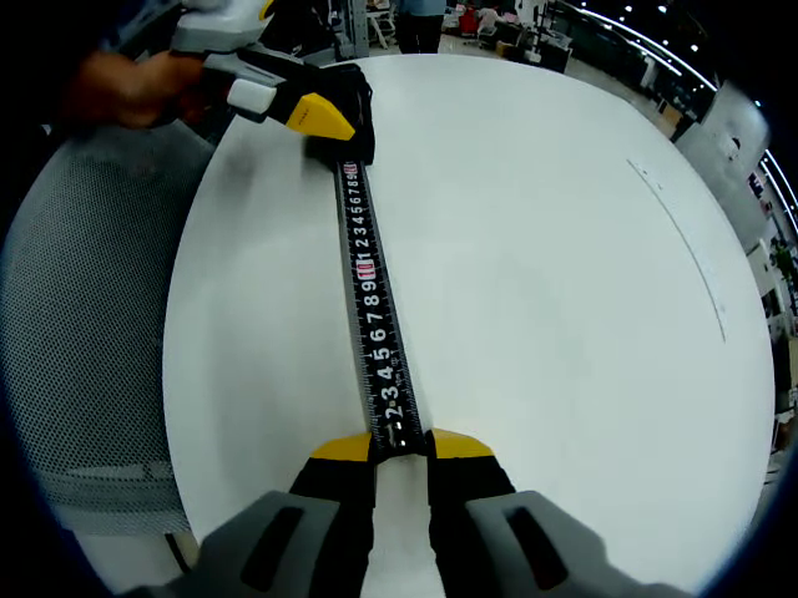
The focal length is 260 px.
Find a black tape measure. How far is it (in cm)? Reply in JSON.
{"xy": [387, 386], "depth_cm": 11.9}
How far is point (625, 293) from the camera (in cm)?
15.9
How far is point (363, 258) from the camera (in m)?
0.153
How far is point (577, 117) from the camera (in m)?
0.284
